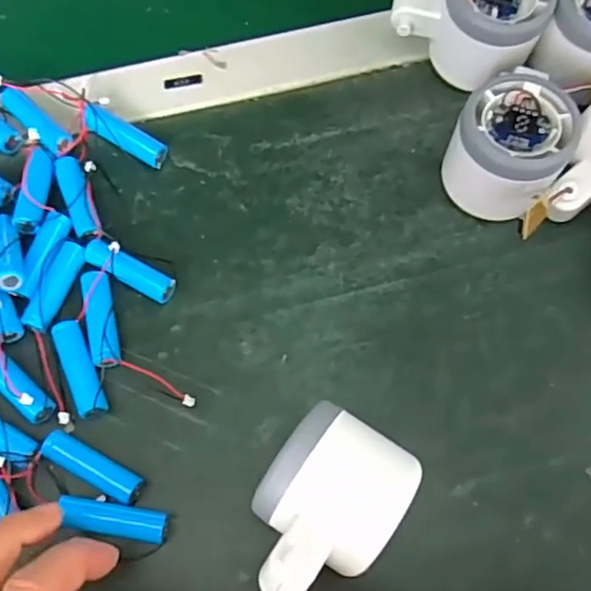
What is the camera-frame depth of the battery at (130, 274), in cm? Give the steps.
Opposite edges: (86, 245), (172, 295)
Actual size parallel to the image plane ≈ 5.3 cm
Apparent size = √((172 - 86)² + (295 - 245)²) = 99 px
Focal length ≈ 610 px
Distance from the camera = focal length × actual size / apparent size = 610 × 5.3 / 99 = 32.7 cm
